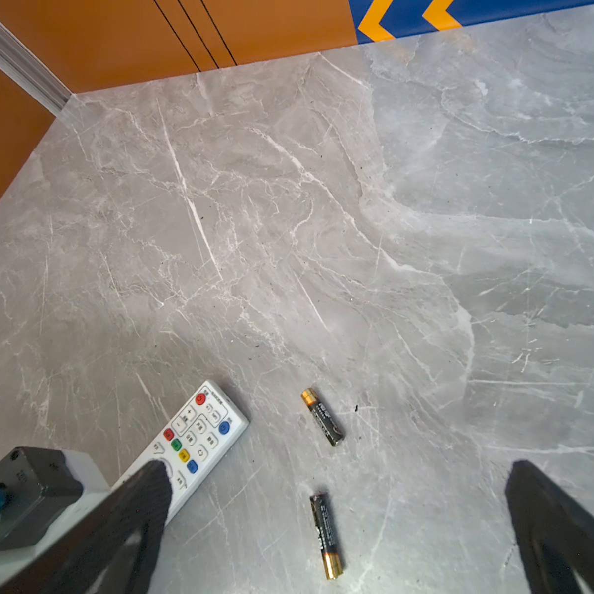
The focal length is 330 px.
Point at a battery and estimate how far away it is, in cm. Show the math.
Position in the image: (316, 407)
Endpoints: (305, 390), (338, 441)
Size in the image = √((338 − 305)² + (441 − 390)²) = 61 px
Physical size ≈ 4.2 cm
Distance = focal length × physical size ÷ size in the image = 330 × 4.2 ÷ 61 = 22.7 cm
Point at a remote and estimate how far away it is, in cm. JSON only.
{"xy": [207, 425], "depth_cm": 26.3}
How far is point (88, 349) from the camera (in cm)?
35.1
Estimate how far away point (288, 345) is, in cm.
28.4
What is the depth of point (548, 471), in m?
0.199
